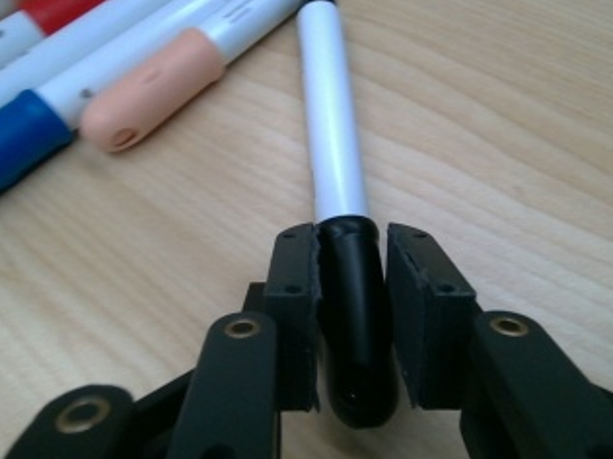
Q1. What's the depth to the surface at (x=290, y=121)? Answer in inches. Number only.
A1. 5.4

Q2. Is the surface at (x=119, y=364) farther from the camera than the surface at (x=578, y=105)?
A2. no

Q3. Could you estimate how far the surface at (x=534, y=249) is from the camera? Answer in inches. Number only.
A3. 4.6

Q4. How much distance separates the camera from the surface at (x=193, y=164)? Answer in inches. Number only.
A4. 5.1

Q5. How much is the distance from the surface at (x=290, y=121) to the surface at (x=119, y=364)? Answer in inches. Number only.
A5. 3.4

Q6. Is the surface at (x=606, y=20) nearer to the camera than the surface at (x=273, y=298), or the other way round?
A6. surface at (x=273, y=298)

